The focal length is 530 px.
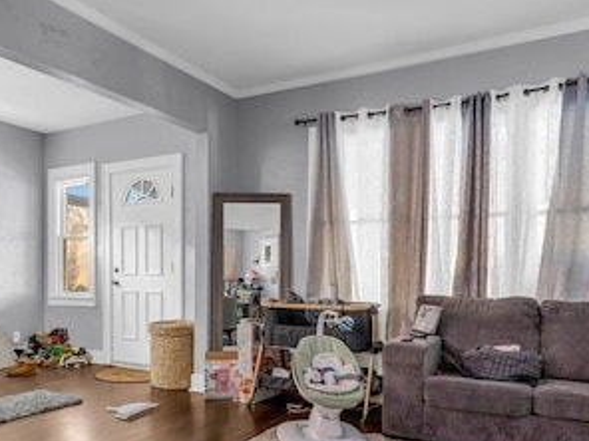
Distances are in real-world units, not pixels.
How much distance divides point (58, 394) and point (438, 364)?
287cm

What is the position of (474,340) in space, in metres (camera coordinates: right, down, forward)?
(1.11, 0.76, 3.22)

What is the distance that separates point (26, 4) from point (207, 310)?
7.88ft

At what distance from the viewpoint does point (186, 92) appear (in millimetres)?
4179

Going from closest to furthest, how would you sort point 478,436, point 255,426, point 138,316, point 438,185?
1. point 478,436
2. point 255,426
3. point 438,185
4. point 138,316

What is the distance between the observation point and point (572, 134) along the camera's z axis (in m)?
3.42

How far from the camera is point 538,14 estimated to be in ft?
11.3

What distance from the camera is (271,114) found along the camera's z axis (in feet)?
15.2

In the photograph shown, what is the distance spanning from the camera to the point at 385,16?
3.47 m

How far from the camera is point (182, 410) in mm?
3591

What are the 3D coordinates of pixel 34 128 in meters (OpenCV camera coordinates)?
(-2.83, -0.97, 5.84)

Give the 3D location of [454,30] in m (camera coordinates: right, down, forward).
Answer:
(1.05, -1.22, 3.65)

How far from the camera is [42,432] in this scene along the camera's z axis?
3.05 metres

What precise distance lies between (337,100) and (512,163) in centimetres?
148

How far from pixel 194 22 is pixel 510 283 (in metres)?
2.67

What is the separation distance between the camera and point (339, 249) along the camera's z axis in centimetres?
408

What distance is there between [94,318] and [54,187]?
5.11 ft

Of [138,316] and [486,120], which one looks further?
[138,316]

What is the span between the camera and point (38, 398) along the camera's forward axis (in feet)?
12.3

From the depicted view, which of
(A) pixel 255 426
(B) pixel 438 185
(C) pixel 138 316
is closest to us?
(A) pixel 255 426

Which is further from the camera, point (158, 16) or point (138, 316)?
point (138, 316)

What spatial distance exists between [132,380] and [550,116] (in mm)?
3867

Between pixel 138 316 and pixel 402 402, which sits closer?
pixel 402 402
